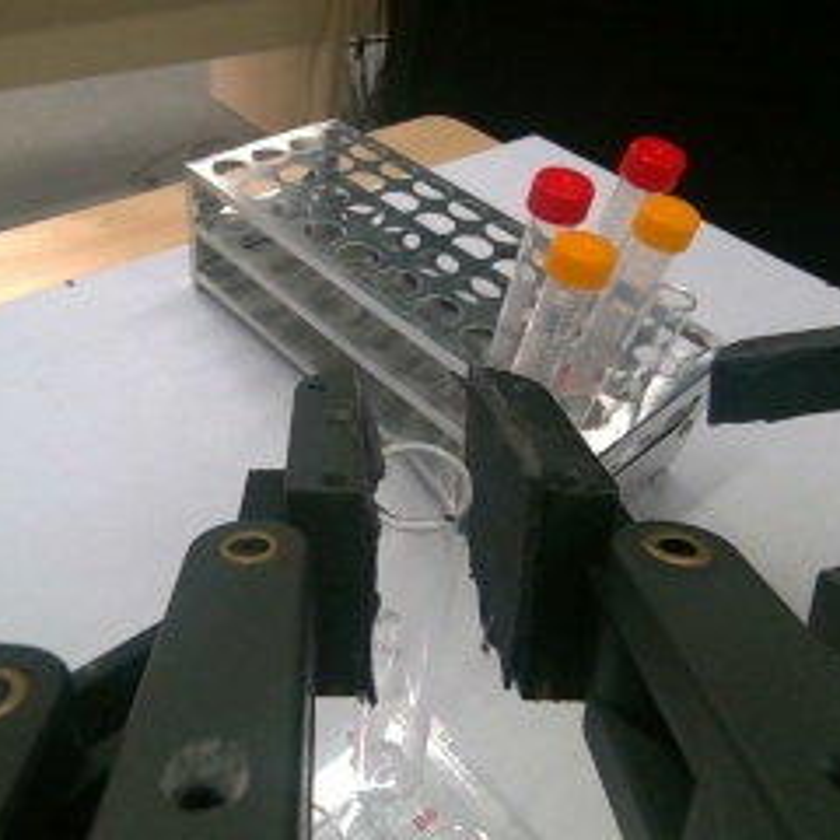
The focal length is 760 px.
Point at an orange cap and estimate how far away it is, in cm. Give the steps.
Location: (579, 257)
Endpoints: (554, 249), (609, 271)
Apparent span = √((609 - 554)² + (271 - 249)²) = 59 px
Physical span ≈ 1.8 cm
Depth = focal length · physical span / apparent span = 760 · 1.8 / 59 = 23.2 cm
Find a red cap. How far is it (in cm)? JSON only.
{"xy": [561, 197], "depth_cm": 24.9}
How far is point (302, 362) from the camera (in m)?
0.364
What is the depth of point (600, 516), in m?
0.080
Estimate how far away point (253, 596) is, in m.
0.067
